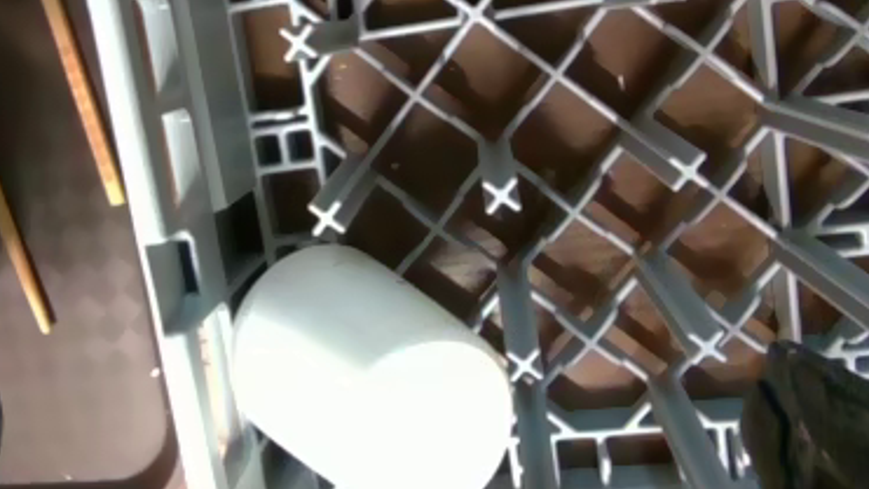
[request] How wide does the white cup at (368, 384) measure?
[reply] Roughly 67mm.
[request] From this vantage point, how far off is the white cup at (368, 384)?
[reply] Roughly 214mm.
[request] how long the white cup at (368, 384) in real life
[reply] Roughly 103mm.
